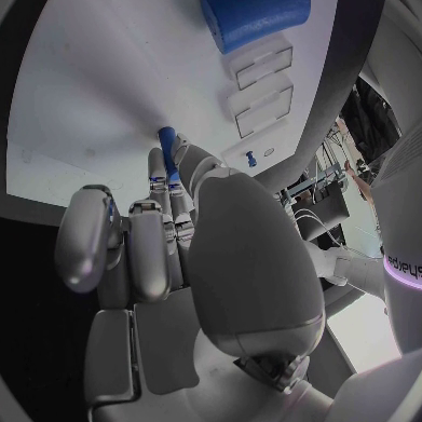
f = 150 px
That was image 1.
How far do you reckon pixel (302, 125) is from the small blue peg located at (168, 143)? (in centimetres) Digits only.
24.5
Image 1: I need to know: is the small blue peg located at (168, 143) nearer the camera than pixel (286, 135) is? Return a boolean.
true
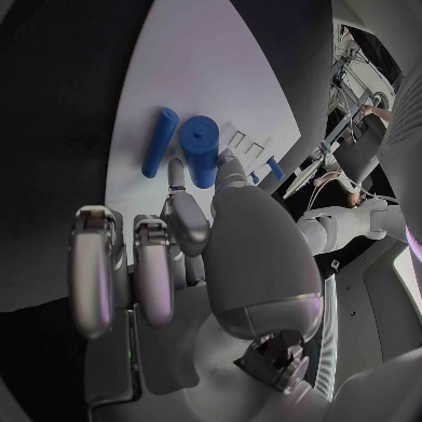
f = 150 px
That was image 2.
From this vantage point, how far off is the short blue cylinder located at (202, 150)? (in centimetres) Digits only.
10.8
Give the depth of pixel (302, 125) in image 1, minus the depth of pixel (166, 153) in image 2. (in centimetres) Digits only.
8.9
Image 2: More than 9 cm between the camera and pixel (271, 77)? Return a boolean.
true
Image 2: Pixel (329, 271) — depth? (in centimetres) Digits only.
231.4
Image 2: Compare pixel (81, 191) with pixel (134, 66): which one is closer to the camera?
pixel (134, 66)
